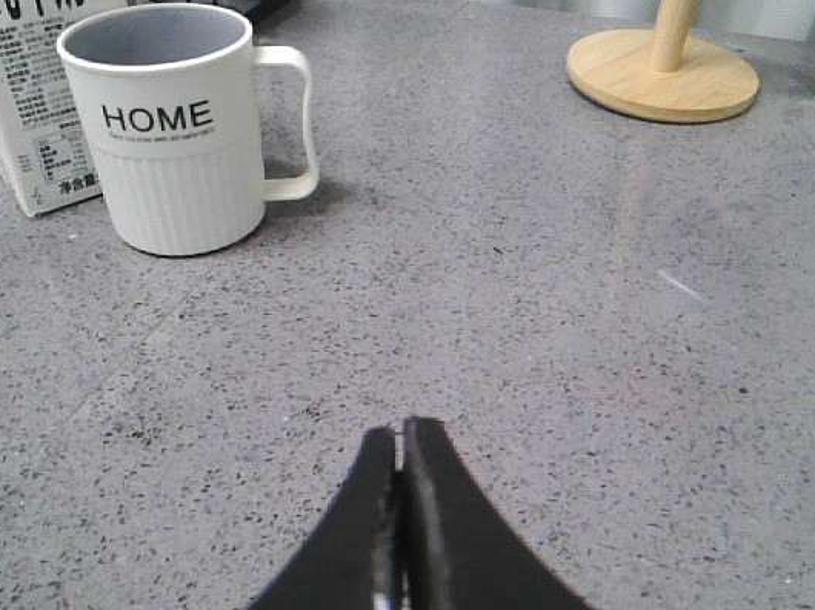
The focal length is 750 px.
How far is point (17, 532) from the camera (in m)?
0.241
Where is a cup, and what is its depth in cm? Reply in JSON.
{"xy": [179, 129], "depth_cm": 31.4}
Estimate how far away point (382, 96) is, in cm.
50.9
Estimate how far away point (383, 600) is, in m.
0.072
